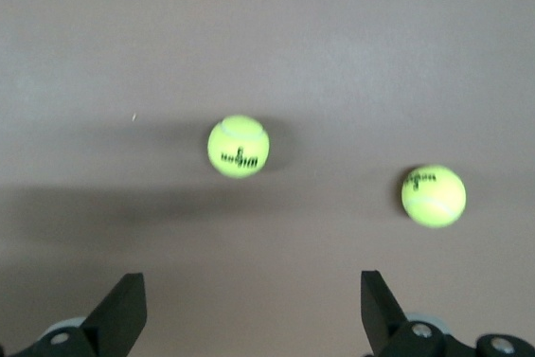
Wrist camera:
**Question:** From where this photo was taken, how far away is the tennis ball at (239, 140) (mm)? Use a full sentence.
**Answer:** Measured from the camera, the tennis ball at (239, 140) is 389 mm away.

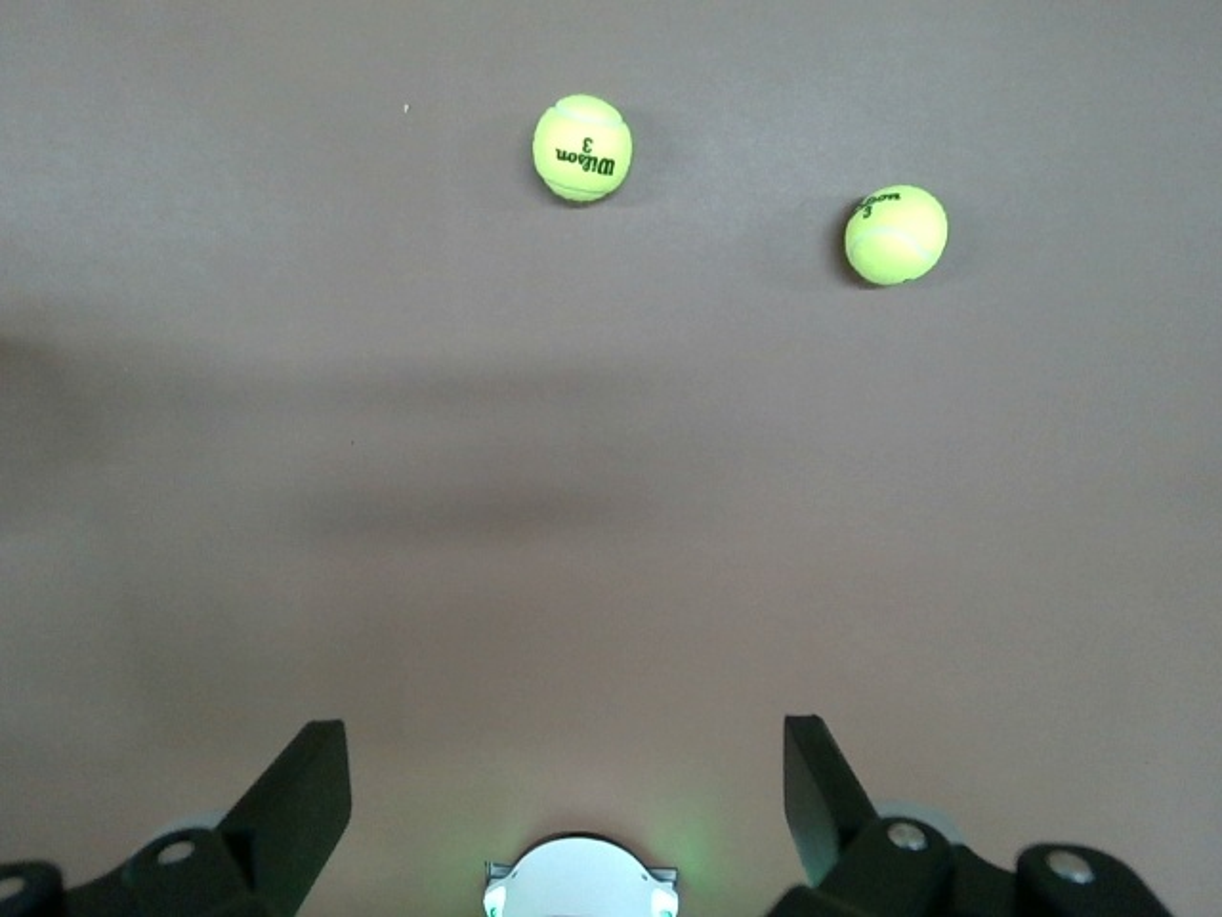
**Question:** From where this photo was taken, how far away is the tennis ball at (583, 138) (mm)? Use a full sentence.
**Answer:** Measured from the camera, the tennis ball at (583, 138) is 485 mm away.

